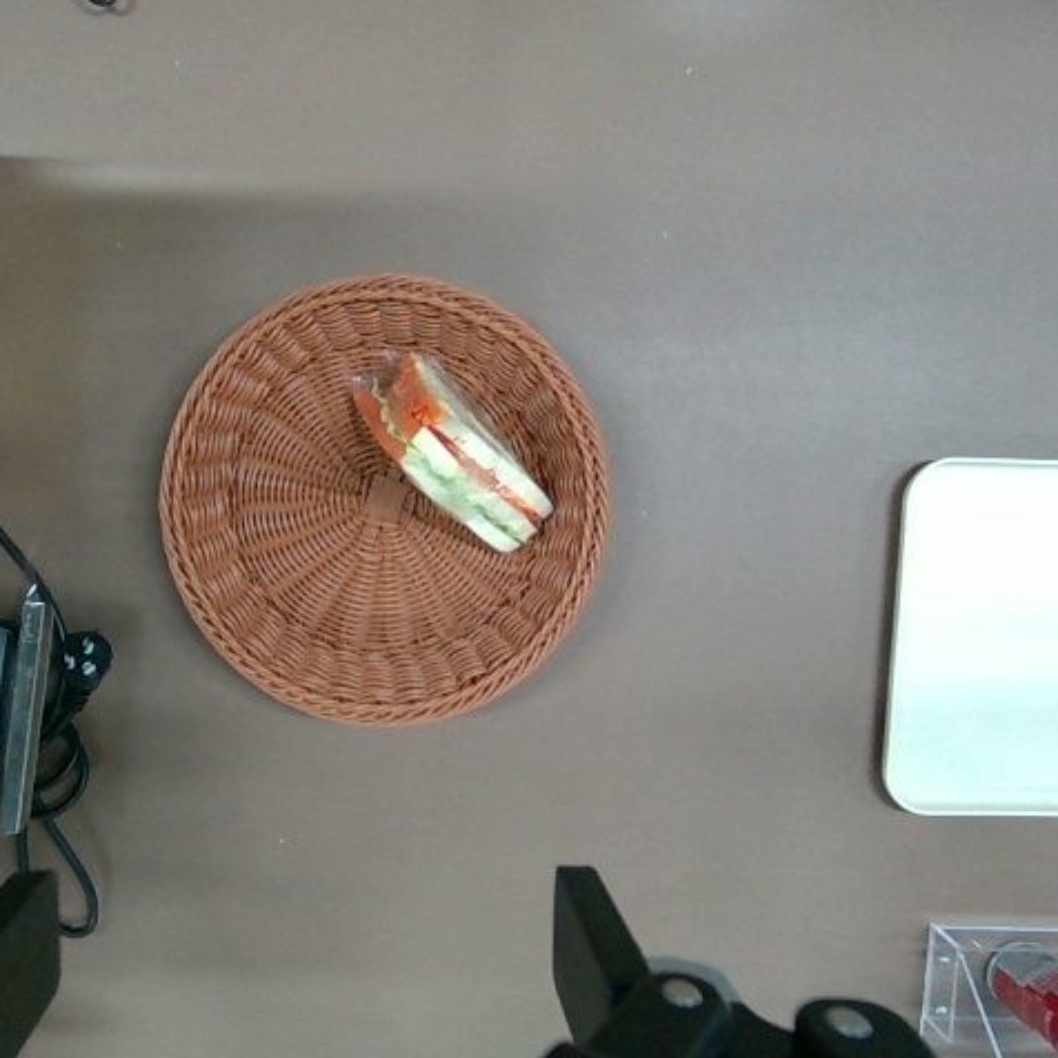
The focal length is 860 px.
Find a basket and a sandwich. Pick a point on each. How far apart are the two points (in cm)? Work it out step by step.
Basket: pixel (361, 607), depth ≈ 60.7 cm
Sandwich: pixel (418, 414), depth ≈ 50.2 cm
Difference across the image ≈ 12.8 cm
Depth difference = 60.7 - 50.2 = 10.5 cm
Total distance = √(difference across the image² + depth difference²) = √(12.8² + 10.5²) = 16.6 cm
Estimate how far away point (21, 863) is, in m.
0.623
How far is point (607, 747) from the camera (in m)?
0.633
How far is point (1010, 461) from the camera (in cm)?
61.9
